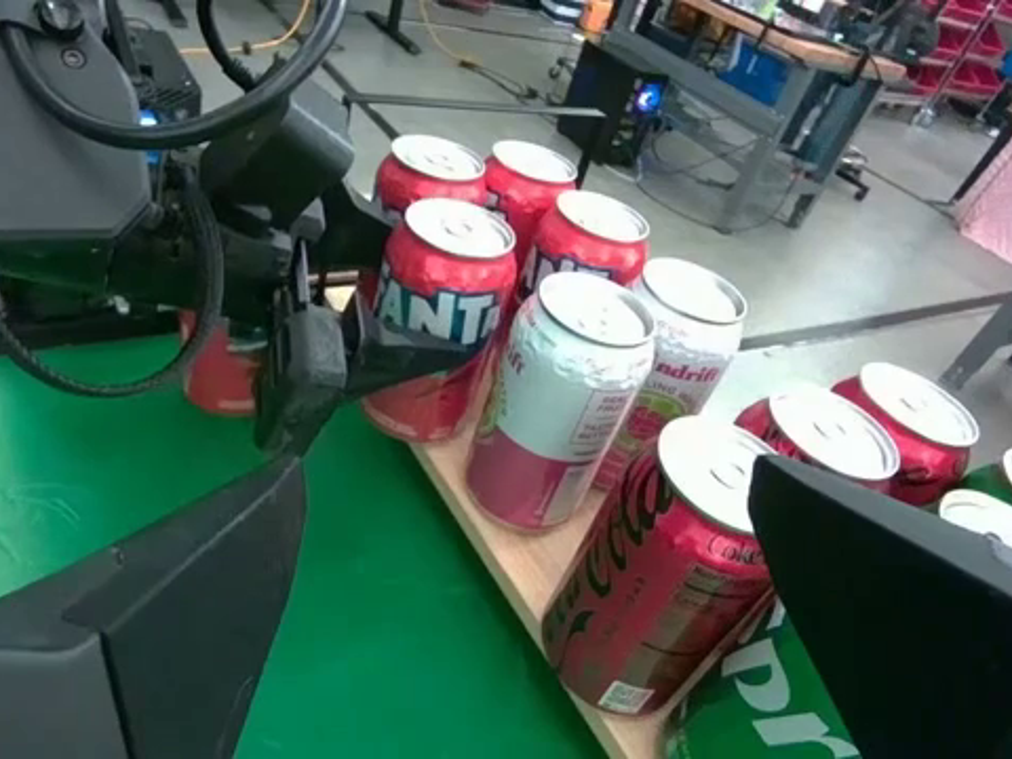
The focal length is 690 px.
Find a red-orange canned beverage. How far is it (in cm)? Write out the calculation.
Pixel: (804, 420)
Opposite edges: (754, 403), (898, 458)
Apparent span = √((898 - 754)² + (458 - 403)²) = 154 px
Physical span ≈ 5.9 cm
Depth = focal length · physical span / apparent span = 690 · 5.9 / 154 = 26.4 cm
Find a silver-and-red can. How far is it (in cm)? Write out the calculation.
Pixel: (663, 587)
Opposite edges: (601, 507), (735, 627)
Apparent span = √((735 - 601)² + (627 - 507)²) = 180 px
Physical span ≈ 6.2 cm
Depth = focal length · physical span / apparent span = 690 · 6.2 / 180 = 23.8 cm
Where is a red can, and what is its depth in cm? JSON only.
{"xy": [930, 424], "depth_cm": 29.8}
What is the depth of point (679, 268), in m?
0.352
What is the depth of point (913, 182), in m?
4.452
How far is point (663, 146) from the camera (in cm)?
360.4
